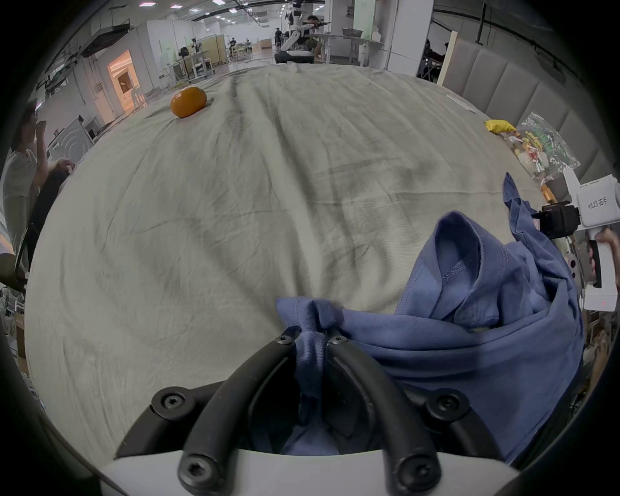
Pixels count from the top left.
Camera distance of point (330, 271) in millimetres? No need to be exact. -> 113
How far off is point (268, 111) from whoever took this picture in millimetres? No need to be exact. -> 212
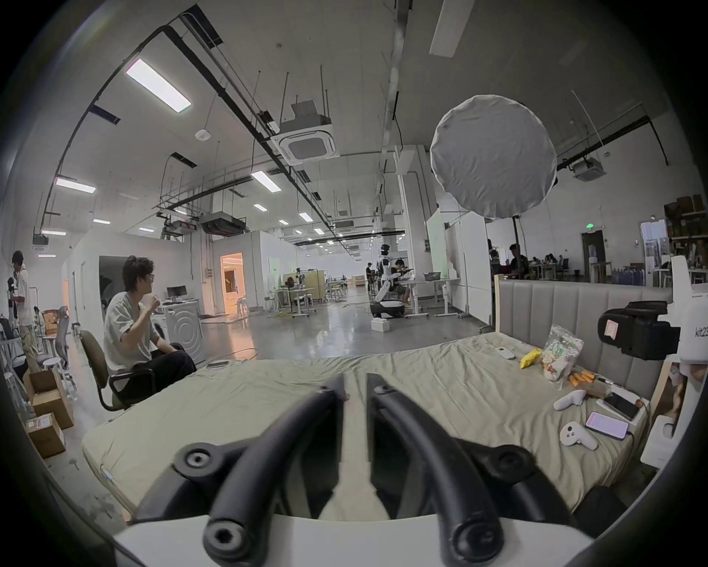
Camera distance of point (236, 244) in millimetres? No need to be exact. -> 6775
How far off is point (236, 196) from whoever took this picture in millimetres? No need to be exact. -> 6747
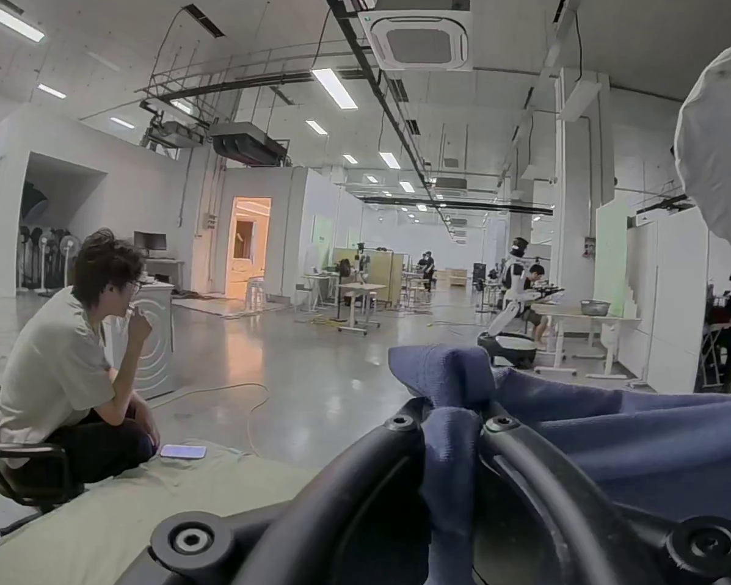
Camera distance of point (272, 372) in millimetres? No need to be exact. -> 3451
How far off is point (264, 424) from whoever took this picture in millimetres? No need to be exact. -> 2362
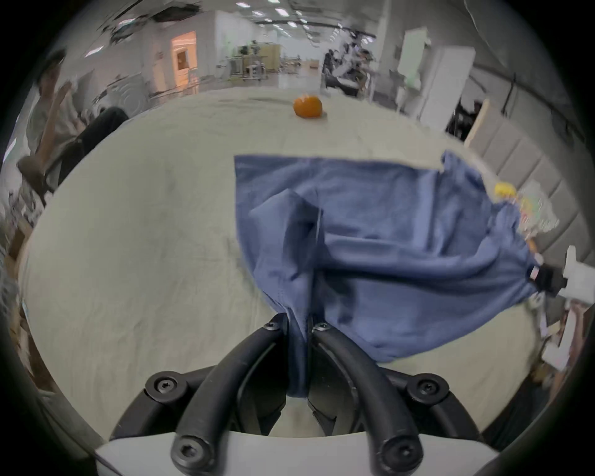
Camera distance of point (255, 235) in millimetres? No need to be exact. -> 141
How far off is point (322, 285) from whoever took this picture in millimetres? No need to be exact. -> 130
